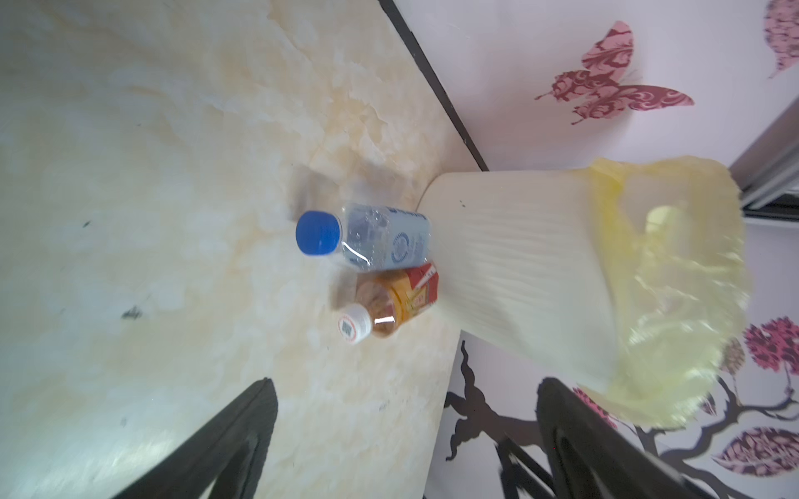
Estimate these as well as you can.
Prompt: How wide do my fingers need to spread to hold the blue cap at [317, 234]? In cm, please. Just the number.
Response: 3.4

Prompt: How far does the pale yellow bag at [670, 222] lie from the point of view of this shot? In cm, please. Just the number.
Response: 22.6

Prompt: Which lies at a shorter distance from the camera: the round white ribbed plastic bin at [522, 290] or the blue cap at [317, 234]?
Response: blue cap

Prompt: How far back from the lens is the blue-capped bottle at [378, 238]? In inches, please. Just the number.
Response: 9.4

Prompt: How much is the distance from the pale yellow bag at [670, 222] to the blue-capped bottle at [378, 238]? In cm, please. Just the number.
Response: 23.8

